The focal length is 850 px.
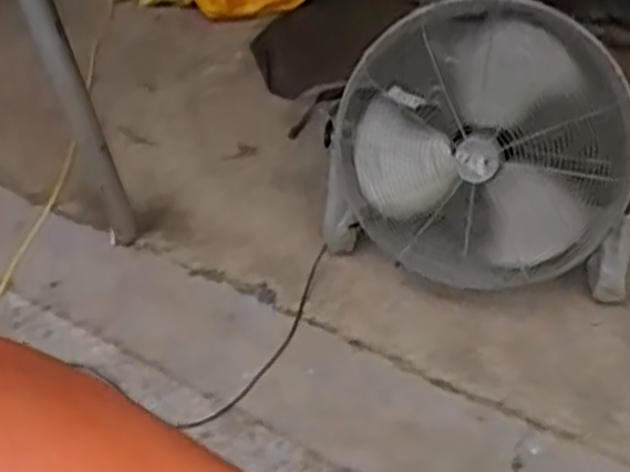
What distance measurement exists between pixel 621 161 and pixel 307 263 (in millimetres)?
662

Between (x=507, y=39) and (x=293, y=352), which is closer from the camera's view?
(x=507, y=39)

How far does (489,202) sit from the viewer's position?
1.605m

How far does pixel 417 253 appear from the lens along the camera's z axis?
5.549 ft

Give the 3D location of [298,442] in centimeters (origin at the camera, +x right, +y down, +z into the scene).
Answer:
(-3.1, 39.3, 160.8)

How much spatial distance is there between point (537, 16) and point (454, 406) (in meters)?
0.744

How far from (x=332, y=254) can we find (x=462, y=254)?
10.86 inches

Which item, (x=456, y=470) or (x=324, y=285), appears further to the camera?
(x=324, y=285)

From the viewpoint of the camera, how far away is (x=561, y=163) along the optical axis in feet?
5.091

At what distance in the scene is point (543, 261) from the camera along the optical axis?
5.335ft

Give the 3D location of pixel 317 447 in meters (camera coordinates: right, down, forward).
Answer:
(0.004, 0.400, 1.603)

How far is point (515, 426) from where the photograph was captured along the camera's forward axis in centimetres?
155.5

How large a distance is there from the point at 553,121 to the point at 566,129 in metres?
0.035

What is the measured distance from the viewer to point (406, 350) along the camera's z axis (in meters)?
1.696

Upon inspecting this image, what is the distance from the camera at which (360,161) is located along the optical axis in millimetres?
1632

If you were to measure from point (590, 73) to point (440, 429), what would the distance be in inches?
28.11

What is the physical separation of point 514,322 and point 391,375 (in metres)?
0.266

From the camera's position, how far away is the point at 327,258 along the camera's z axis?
1.782 metres

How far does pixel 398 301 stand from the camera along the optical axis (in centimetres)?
173.4

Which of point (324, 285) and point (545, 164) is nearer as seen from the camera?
point (545, 164)

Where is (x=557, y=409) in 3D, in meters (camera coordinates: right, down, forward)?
(0.480, 0.345, 1.664)
